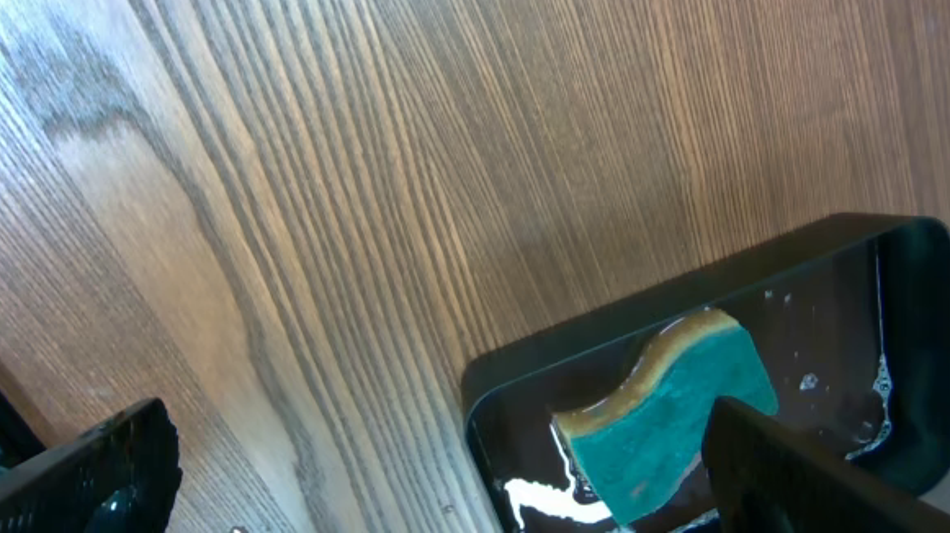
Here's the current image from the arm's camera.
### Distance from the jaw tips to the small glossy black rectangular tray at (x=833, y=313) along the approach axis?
About 19.2 cm, forward only.

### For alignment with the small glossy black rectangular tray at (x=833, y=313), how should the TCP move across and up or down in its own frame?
The gripper should go 23.5 cm right and 10.5 cm down.

